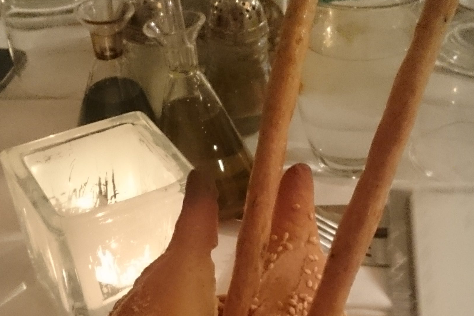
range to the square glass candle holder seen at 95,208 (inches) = 14.6
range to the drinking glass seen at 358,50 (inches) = 16.7
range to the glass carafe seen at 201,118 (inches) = 16.9
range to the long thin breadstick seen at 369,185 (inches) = 11.0
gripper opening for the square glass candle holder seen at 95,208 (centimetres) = 7.0
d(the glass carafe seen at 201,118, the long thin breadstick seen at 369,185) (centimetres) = 16.3
